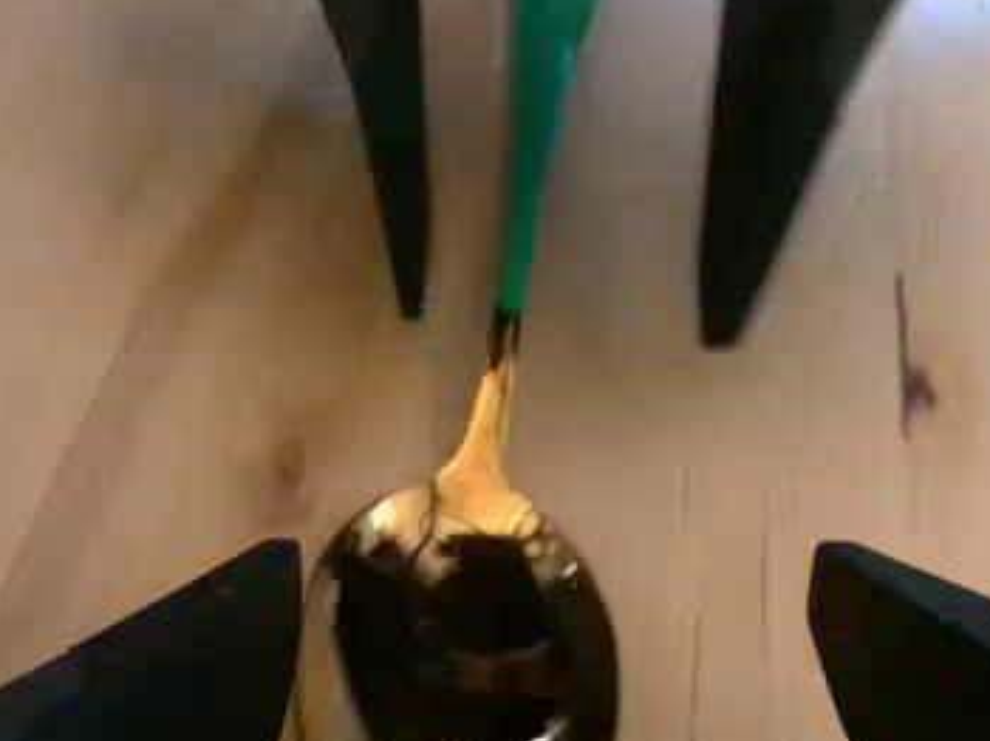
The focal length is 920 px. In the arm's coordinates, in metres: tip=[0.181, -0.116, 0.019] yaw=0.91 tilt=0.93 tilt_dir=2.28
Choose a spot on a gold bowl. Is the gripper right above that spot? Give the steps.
Gold bowl: pixel (456, 680)
Spot straight below the gripper: (483, 635)
Offset right in the image ≈ -0.003 m
Offset up in the image ≈ -0.006 m
Image right, in the arm's axes = (cos(yaw), sin(yaw)) = (cos(0.91), sin(0.91)) = (0.614, 0.790)
Image up, in the arm's axes = (-sin(yaw), cos(yaw)) = (-0.790, 0.614)
Move = offset right · image right + offset up · image up = -0.003 · (0.614, 0.790) + (-0.006) · (-0.790, 0.614) = (0.003, -0.006) m
Goal = tip + move = (0.181, -0.116) + (0.003, -0.006) = (0.184, -0.122) m
Distance to move = √(0.003² + (-0.006)²) = 0.007 m
Lined up (within 0.02 m)? 0.007 < 0.02, so yes
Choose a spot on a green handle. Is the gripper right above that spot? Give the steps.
Green handle: pixel (533, 97)
Spot straight below the gripper: (483, 635)
Offset right in the image ≈ 0.010 m
Offset up in the image ≈ 0.106 m
Image right, in the arm's axes = (cos(yaw), sin(yaw)) = (cos(0.91), sin(0.91)) = (0.614, 0.790)
Image up, in the arm's axes = (-sin(yaw), cos(yaw)) = (-0.790, 0.614)
Move = offset right · image right + offset up · image up = 0.010 · (0.614, 0.790) + 0.106 · (-0.790, 0.614) = (-0.078, 0.073) m
Goal = tip + move = (0.181, -0.116) + (-0.078, 0.073) = (0.103, -0.043) m
Distance to move = √((-0.078)² + 0.073²) = 0.107 m
Lined up (within 0.02 m)? 0.107 ≥ 0.02, so no
